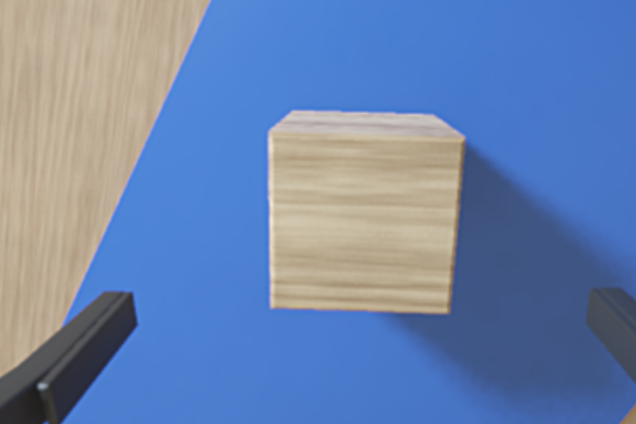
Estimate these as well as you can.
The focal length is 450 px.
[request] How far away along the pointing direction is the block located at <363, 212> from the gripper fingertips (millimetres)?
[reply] Approximately 27 mm
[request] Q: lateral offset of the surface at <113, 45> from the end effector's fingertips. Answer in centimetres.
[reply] 9.5 cm left
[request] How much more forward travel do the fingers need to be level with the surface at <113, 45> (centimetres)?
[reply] Approximately 8.4 cm
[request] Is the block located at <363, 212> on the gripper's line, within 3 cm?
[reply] Yep
